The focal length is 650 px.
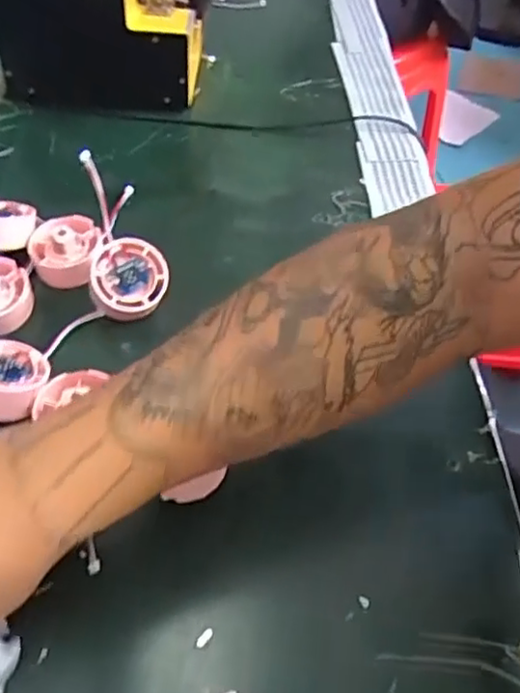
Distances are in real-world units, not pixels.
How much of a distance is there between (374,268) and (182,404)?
111 mm

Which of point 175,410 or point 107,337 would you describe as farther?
point 107,337

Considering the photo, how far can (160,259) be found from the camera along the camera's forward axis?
471 mm

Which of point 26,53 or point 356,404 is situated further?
point 26,53

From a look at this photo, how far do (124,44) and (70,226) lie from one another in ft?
0.670

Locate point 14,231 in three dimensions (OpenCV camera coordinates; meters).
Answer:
(-0.188, -0.088, 0.492)

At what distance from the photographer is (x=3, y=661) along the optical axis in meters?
0.323

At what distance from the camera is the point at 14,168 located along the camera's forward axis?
59.5 cm

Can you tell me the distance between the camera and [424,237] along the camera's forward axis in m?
0.314

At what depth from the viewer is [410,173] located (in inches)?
23.63

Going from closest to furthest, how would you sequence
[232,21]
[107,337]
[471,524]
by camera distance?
[471,524]
[107,337]
[232,21]

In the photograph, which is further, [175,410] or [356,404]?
[356,404]

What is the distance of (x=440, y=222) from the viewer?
313mm

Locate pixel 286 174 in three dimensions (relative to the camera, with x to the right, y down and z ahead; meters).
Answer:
(0.023, -0.156, 0.591)

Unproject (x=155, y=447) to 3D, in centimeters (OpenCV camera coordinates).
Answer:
(-4.5, 4.4, 28.4)

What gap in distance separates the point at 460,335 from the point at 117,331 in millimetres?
249

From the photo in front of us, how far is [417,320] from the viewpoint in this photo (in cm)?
31.3

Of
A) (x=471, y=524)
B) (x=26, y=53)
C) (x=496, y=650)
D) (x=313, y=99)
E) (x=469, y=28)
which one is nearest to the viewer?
(x=496, y=650)

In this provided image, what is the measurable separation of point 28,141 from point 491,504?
0.491 m

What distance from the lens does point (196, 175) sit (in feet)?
1.939

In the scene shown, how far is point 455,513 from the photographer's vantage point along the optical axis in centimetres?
40.8

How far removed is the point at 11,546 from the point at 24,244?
29.3 centimetres

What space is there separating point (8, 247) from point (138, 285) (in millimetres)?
113
